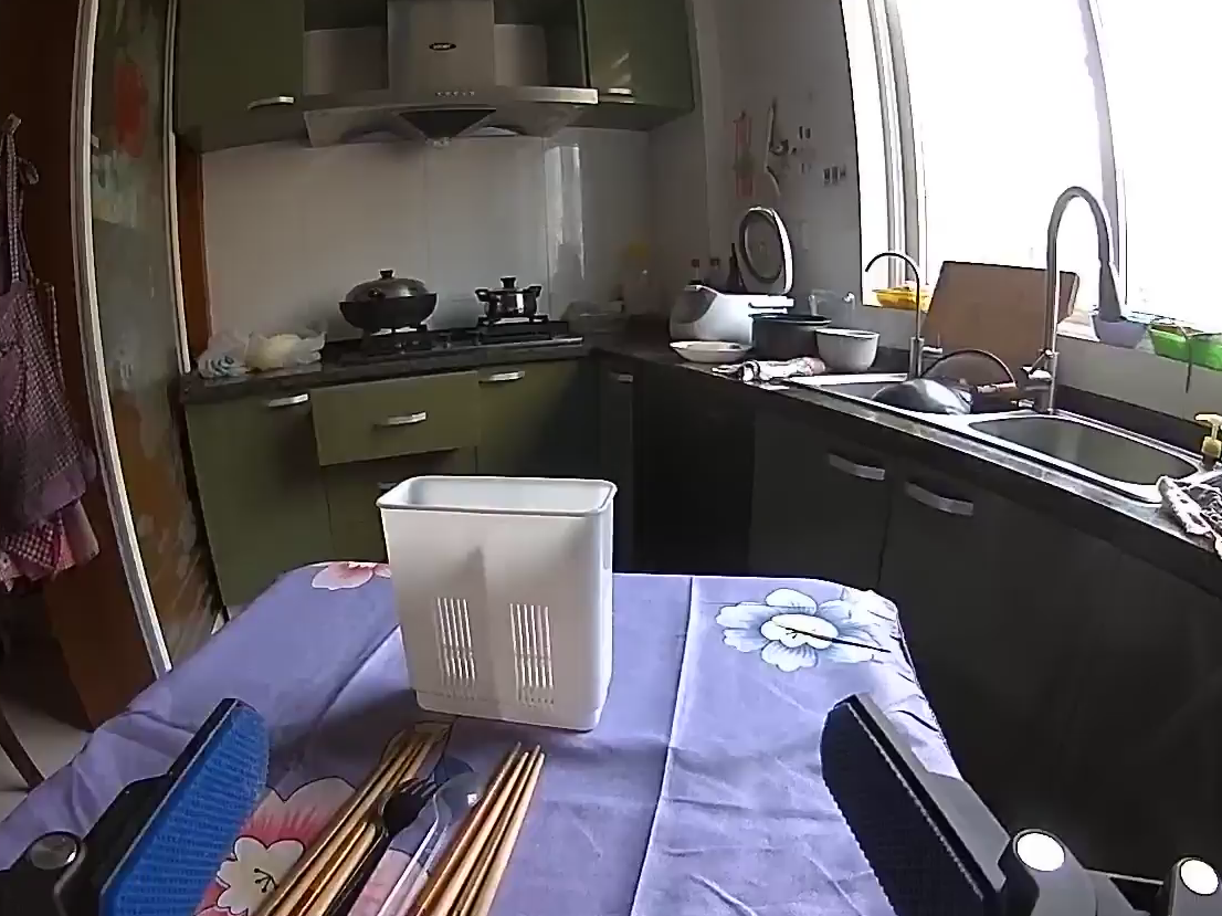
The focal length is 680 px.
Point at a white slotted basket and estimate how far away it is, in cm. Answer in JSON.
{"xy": [499, 562], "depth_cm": 41.0}
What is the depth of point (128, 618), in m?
1.396
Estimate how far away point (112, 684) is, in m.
1.464
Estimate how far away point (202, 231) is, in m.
2.097
